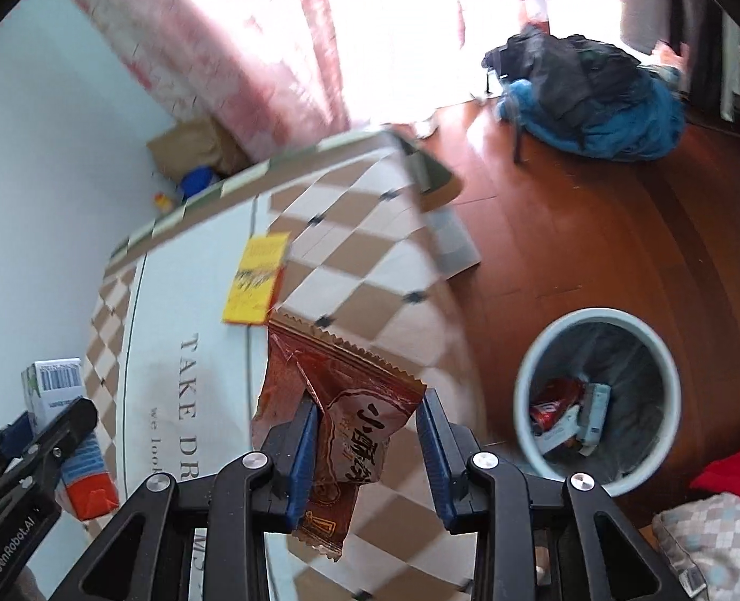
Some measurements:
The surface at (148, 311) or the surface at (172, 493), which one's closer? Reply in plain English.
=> Between the surface at (148, 311) and the surface at (172, 493), the nearer to the camera turns out to be the surface at (172, 493).
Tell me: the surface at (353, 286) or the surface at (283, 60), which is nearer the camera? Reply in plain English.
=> Comparing the surface at (353, 286) with the surface at (283, 60), the nearer to the camera is the surface at (353, 286).
